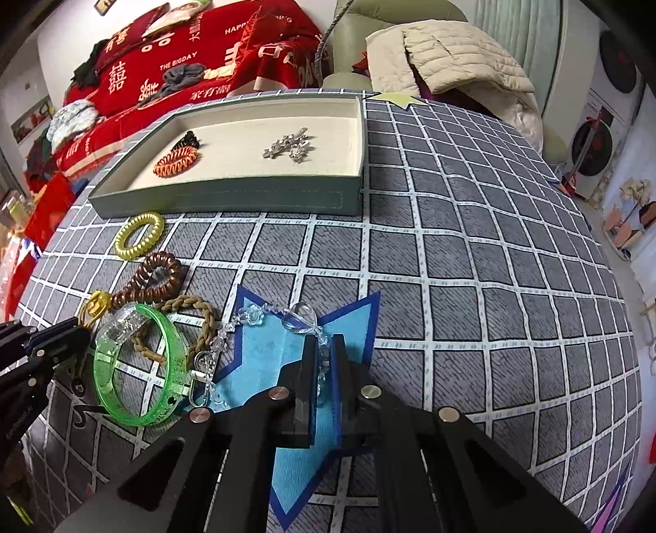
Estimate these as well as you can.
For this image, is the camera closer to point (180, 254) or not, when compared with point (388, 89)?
yes

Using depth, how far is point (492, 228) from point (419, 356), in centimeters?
It comes to 13.6 cm.

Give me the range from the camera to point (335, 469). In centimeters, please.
Point (335, 469) sits about 9.4 cm away.

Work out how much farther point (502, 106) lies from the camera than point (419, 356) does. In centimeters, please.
Estimated 36.4 cm.

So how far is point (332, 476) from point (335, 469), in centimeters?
About 0.4 cm.

